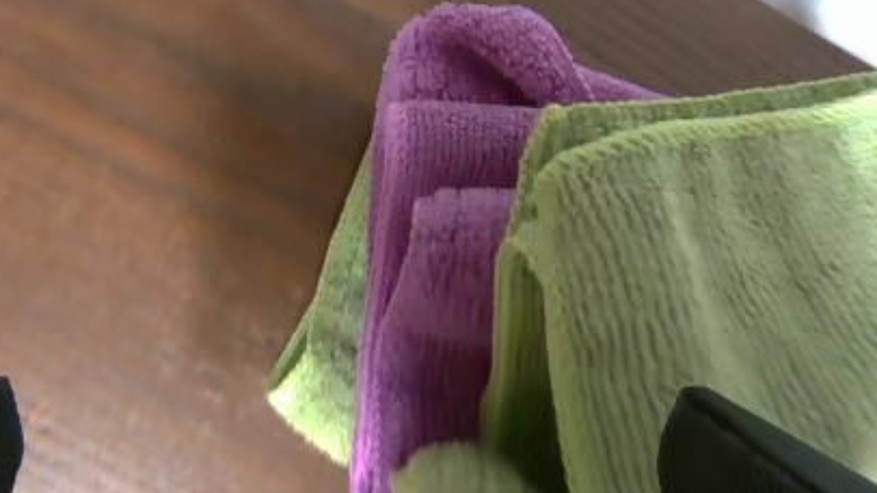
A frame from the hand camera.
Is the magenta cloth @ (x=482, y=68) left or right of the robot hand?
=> Right
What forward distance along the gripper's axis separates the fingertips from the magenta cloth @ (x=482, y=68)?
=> Approximately 0.098 m
